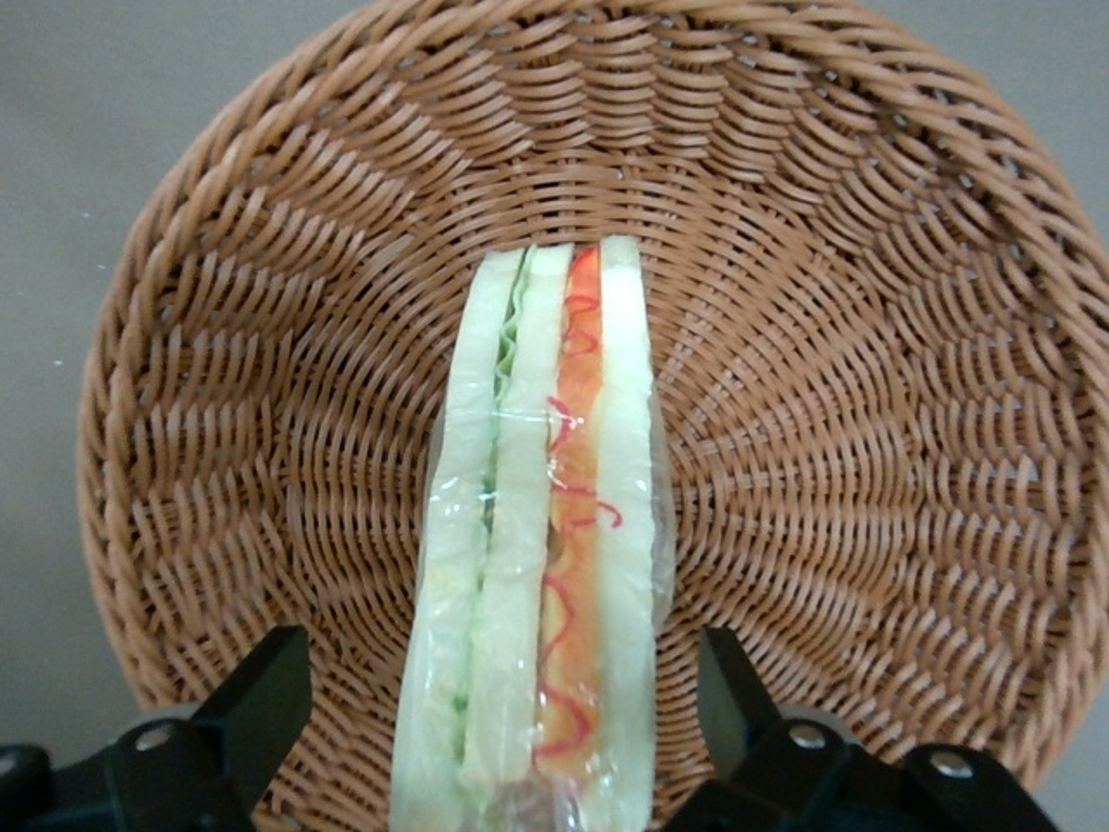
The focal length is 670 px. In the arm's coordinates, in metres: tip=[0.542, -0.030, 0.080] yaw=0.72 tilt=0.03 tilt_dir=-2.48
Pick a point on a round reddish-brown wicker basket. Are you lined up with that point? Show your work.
Round reddish-brown wicker basket: pixel (226, 434)
Where the gripper would land: (509, 640)
Gap right in the image ≈ -0.096 m
Gap up in the image ≈ 0.041 m
Image right, in the arm's axes = (cos(yaw), sin(yaw)) = (cos(0.72), sin(0.72)) = (0.752, 0.659)
Image up, in the arm's axes = (-sin(yaw), cos(yaw)) = (-0.659, 0.752)
Move = gap right × image right + gap up × image up = -0.096 × (0.752, 0.659) + 0.041 × (-0.659, 0.752) = (-0.099, -0.032) m
New position = tip + move = (0.542, -0.030) + (-0.099, -0.032) = (0.443, -0.062) m
Length of the move = √((-0.099)² + (-0.032)²) = 0.104 m
Lined up (within 0.02 m)? 0.104 ≥ 0.02, so no
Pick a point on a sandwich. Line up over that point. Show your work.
Sandwich: pixel (538, 520)
Where the gripper would land: (509, 640)
Gap right in the image ≈ 0.008 m
Gap up in the image ≈ 0.035 m
Image right, in the arm's axes = (cos(yaw), sin(yaw)) = (cos(0.72), sin(0.72)) = (0.752, 0.659)
Image up, in the arm's axes = (-sin(yaw), cos(yaw)) = (-0.659, 0.752)
Move = gap right × image right + gap up × image up = 0.008 × (0.752, 0.659) + 0.035 × (-0.659, 0.752) = (-0.017, 0.032) m
New position = tip + move = (0.542, -0.030) + (-0.017, 0.032) = (0.525, 0.002) m
Length of the move = √((-0.017)² + 0.032²) = 0.036 m
Already lined up (within 0.02 m)? 0.036 ≥ 0.02, so no
